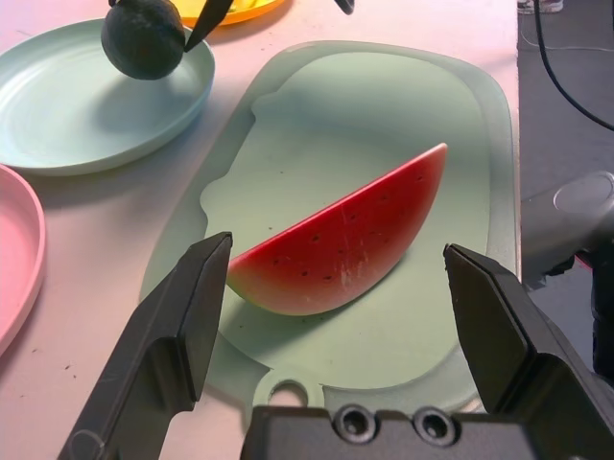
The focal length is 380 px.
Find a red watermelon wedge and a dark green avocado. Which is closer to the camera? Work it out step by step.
Red watermelon wedge: at (317, 265), depth ≈ 17.4 cm
Dark green avocado: at (144, 37), depth ≈ 26.9 cm
Compare the depths: 17.4 < 26.9
Answer: red watermelon wedge
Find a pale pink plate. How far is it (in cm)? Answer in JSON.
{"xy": [22, 219], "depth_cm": 24.7}
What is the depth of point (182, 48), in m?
0.29
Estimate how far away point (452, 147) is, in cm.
27.8
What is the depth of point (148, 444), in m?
0.07
